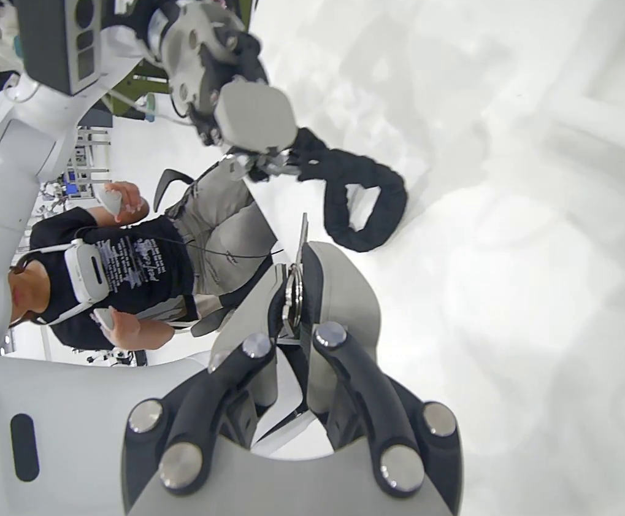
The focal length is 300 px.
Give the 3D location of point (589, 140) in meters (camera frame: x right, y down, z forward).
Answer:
(0.204, -0.087, 0.207)

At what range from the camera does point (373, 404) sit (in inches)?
2.63

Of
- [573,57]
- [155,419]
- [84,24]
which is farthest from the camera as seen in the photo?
[573,57]

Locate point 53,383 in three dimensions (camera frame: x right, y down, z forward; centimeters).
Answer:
(-32.4, 15.6, 33.4)

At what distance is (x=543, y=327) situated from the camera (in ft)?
0.818

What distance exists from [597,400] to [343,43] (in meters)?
0.452

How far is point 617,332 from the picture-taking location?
0.210 m

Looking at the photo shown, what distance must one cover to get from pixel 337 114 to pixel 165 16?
0.755ft

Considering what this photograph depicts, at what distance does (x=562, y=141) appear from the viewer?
0.220 meters

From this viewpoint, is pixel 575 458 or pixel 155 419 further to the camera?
pixel 575 458

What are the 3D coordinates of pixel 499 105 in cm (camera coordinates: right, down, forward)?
(16.0, -13.1, 24.9)

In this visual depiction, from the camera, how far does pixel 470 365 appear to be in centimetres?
30.5

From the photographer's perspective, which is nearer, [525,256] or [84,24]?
[84,24]

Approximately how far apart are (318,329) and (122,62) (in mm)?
343

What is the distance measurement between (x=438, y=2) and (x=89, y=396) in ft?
1.952

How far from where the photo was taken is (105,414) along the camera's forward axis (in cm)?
35.4

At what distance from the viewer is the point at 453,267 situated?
12.01 inches

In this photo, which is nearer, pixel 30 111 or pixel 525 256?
pixel 525 256

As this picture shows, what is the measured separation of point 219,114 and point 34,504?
40.5 centimetres

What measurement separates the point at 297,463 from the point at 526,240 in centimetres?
27.5

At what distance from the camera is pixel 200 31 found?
0.610 feet

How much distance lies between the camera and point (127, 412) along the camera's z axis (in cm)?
37.6

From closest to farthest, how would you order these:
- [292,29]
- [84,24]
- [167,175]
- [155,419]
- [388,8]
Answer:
[155,419]
[84,24]
[388,8]
[292,29]
[167,175]
